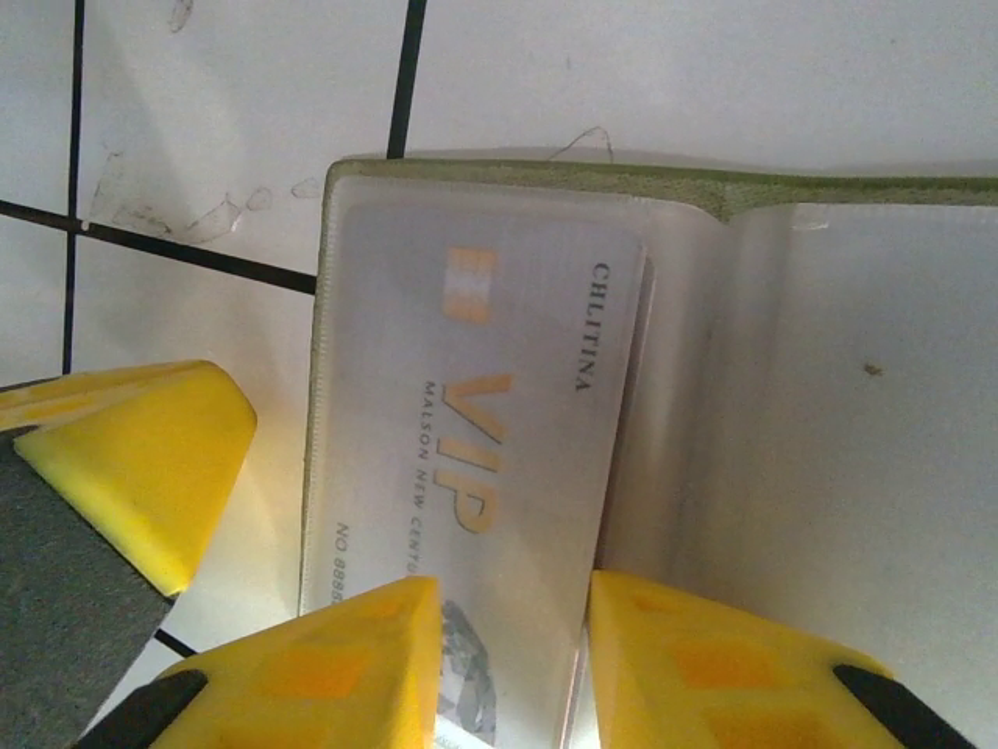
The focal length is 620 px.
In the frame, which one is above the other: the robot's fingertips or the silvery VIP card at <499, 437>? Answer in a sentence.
In the frame, the silvery VIP card at <499, 437> is above the robot's fingertips.
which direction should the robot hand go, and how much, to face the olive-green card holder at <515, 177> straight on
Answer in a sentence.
The gripper is lined up with the olive-green card holder at <515, 177> once it moves 0.0 cm right and 5.8 cm up.
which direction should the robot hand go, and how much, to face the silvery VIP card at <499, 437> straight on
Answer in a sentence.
The gripper is lined up with the silvery VIP card at <499, 437> once it moves 0.2 cm left and 2.2 cm up.
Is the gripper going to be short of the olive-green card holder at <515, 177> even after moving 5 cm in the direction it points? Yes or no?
No
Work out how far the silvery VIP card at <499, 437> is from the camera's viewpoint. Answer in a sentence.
The distance between the camera and the silvery VIP card at <499, 437> comes out to 9.6 cm.
